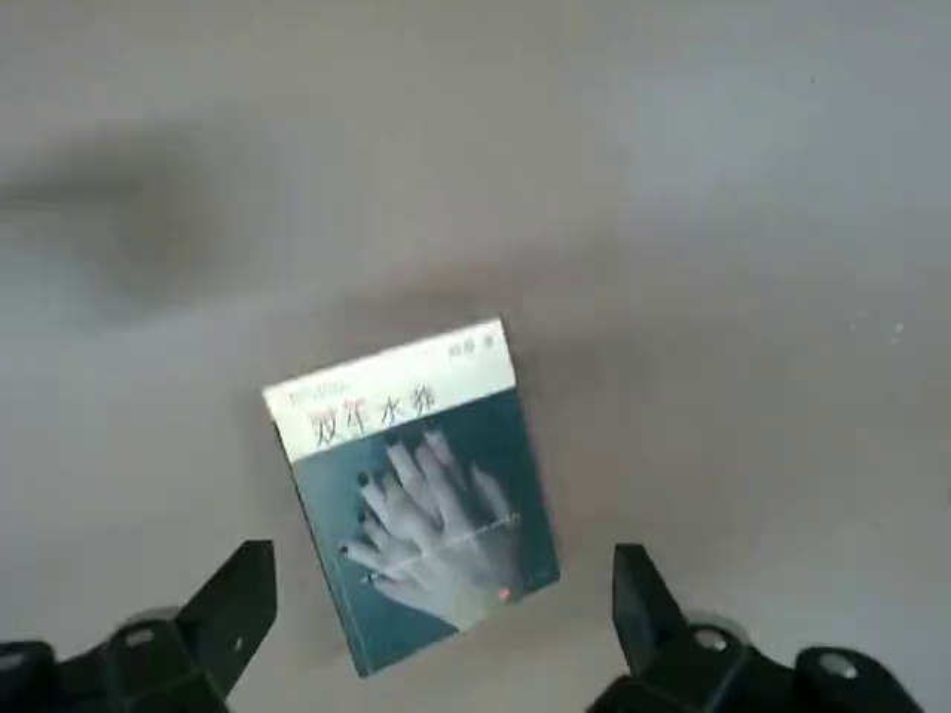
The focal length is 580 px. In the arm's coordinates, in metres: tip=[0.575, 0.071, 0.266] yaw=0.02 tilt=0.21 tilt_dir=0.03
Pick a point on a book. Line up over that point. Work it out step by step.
Book: at (404, 438)
Going straight down, the gripper lands at: (399, 395)
Offset right in the picture ≈ 0.003 m
Offset up in the picture ≈ -0.030 m
Picture right, in the arm's axes = (cos(yaw), sin(yaw)) = (cos(0.02), sin(0.02)) = (1.000, 0.020)
Picture up, in the arm's axes = (-sin(yaw), cos(yaw)) = (-0.020, 1.000)
Move = offset right × picture right + offset up × picture up = 0.003 × (1.000, 0.020) + (-0.030) × (-0.020, 1.000) = (0.004, -0.030) m
Target = tip + move = (0.575, 0.071) + (0.004, -0.030) = (0.579, 0.041) m
Length of the move = √(0.004² + (-0.030)²) = 0.030 m
Lined up before the move (within 0.02 m)? 0.030 ≥ 0.02, so no
